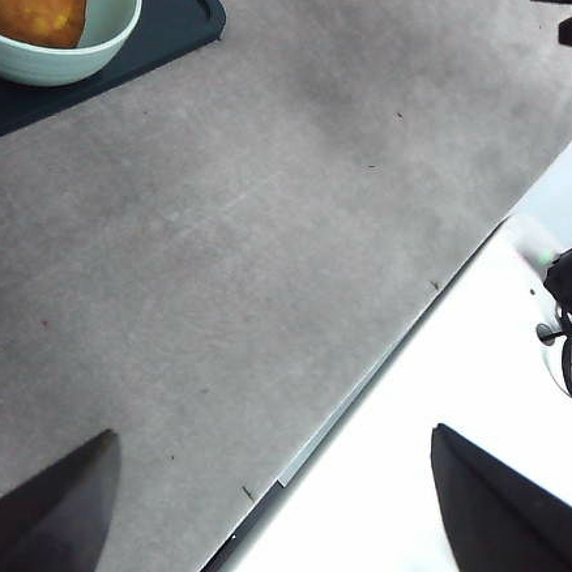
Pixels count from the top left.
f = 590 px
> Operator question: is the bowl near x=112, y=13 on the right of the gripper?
No
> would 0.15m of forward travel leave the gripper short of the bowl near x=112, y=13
Yes
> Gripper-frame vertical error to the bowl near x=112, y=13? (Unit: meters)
Target offset 0.108m up.
